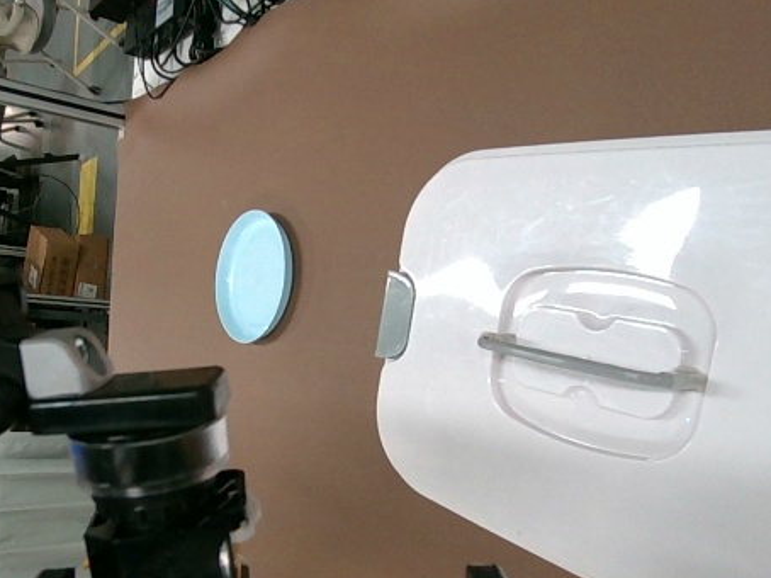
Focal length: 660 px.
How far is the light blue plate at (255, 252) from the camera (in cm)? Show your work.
Real size ≈ 19.0 cm
Edges: (254, 211), (254, 340)
Size in pixels = 340 - 211 = 129 px
Distance = focal length · real size / size in pixels = 660 · 19.0 / 129 = 97.2 cm
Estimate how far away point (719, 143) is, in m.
0.32
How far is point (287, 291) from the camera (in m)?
0.89
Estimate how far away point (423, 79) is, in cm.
69.8
